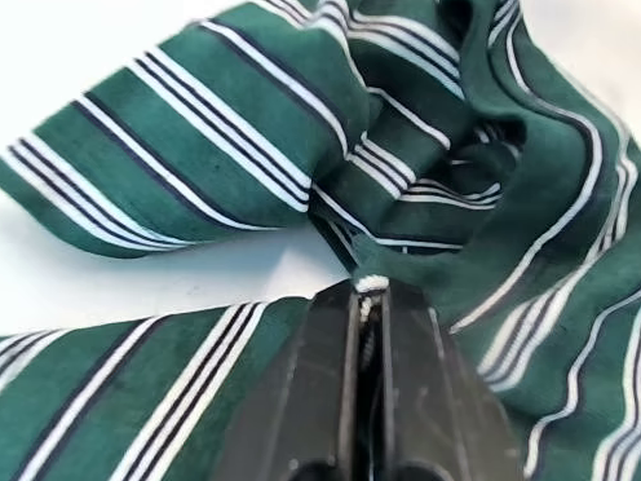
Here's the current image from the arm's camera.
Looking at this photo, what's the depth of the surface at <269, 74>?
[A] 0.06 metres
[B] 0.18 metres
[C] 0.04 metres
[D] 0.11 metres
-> [D]
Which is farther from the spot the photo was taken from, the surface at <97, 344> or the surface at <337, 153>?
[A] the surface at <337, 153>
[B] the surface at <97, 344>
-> [A]
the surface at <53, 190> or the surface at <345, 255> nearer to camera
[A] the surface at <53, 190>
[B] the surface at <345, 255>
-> [A]
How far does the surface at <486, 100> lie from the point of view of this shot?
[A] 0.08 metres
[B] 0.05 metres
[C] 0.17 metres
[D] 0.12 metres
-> [D]
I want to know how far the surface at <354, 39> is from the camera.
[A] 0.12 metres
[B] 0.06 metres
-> [A]
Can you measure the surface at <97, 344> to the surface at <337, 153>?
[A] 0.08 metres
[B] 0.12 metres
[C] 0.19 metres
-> [A]
